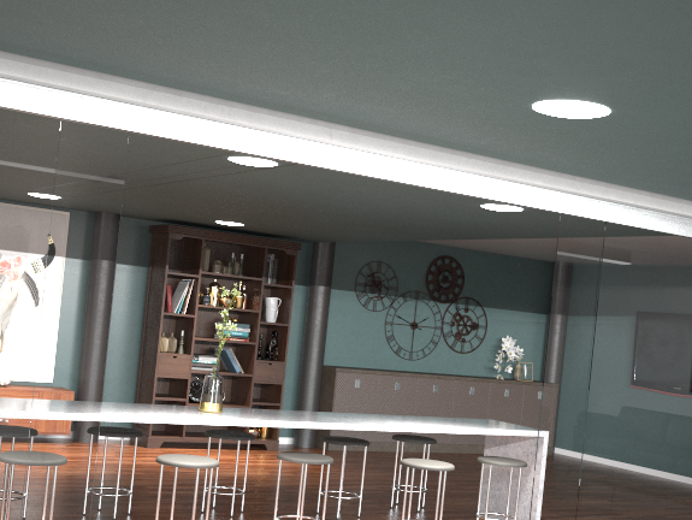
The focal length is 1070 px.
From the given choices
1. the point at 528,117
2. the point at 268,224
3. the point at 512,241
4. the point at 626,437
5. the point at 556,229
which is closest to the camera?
the point at 528,117

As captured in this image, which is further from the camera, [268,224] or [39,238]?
[268,224]

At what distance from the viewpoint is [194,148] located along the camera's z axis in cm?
510

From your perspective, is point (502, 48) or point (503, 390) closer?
point (502, 48)

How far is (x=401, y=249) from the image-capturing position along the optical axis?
37.4 feet

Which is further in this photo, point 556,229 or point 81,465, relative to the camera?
point 556,229

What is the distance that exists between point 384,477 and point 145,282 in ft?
9.47

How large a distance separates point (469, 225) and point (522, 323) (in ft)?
16.9

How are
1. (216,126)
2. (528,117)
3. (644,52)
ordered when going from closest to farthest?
(644,52) < (528,117) < (216,126)

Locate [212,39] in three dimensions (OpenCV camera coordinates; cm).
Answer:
(-37, -60, 299)

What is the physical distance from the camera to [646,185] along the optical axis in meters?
4.76

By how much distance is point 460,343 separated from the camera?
38.7ft

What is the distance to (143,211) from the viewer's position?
8.98 meters

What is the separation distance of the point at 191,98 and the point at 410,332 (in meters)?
7.89

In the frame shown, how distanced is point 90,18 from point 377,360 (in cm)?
856

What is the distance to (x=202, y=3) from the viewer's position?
265 centimetres

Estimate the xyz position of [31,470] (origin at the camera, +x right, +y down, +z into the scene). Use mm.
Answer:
(-1059, 709, 3605)

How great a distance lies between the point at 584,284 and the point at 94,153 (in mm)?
2336

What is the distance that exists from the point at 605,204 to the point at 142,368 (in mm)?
5851

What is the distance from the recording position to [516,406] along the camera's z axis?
1171 centimetres

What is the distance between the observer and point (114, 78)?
3653 mm

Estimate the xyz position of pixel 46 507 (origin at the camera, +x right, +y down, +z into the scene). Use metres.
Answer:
(-1.02, 0.84, 3.63)

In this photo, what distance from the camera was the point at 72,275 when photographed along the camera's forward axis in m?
3.68
